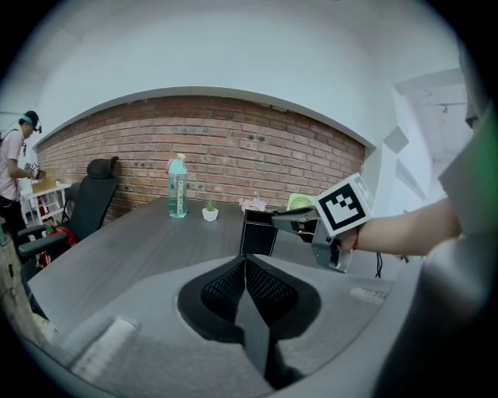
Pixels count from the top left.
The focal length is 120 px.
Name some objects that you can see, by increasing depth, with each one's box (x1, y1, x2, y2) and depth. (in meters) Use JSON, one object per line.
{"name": "black box", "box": [240, 210, 278, 256], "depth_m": 0.291}
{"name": "clear green water bottle", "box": [168, 154, 188, 218], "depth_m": 0.431}
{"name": "small potted plant", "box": [202, 201, 219, 222], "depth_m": 0.490}
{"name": "pink flower", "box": [238, 198, 267, 213], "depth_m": 0.562}

